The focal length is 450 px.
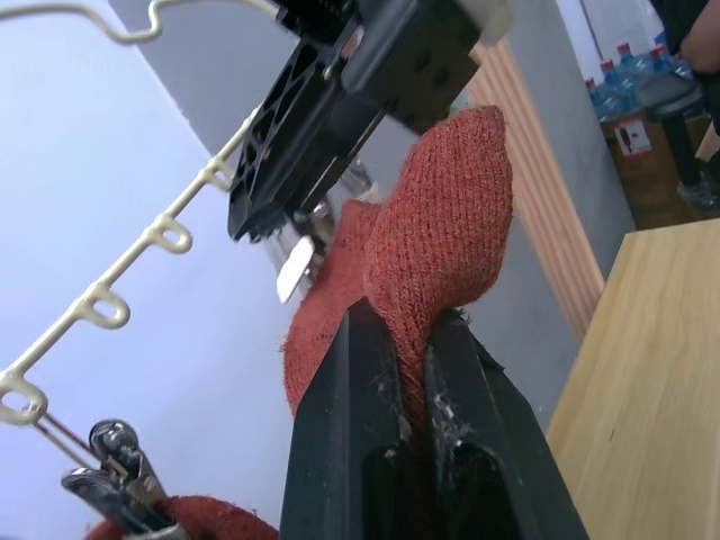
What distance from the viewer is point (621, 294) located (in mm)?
392

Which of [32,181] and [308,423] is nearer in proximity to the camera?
[308,423]

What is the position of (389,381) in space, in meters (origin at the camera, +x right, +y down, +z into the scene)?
(0.005, 0.017, 0.064)

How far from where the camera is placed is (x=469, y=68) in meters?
0.123

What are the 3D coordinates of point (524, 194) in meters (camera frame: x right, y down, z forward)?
(0.145, -0.064, 0.377)

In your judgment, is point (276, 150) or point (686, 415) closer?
point (276, 150)

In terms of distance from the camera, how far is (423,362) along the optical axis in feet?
0.239

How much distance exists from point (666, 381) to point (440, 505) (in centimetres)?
31.2

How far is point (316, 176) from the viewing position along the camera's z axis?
0.139 meters

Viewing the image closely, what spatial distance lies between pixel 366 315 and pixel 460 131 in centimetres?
4.1

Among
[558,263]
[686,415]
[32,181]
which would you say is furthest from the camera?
[32,181]

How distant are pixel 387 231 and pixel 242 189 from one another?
0.090 meters

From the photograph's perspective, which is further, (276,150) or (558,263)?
(558,263)

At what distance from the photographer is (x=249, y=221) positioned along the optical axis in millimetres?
152

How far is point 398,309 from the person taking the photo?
0.249ft

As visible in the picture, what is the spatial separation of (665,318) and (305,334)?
1.104 ft

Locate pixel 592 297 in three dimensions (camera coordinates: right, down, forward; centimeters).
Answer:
(22.3, 2.8, 41.1)

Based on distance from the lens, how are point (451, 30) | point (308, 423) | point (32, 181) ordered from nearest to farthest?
point (308, 423) → point (451, 30) → point (32, 181)

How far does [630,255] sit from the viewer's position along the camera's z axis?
1.414 ft

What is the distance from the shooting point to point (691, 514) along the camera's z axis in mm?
224

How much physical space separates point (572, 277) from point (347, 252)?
35.0 cm

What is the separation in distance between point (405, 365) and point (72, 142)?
0.876 meters

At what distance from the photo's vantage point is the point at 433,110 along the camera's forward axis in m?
0.127
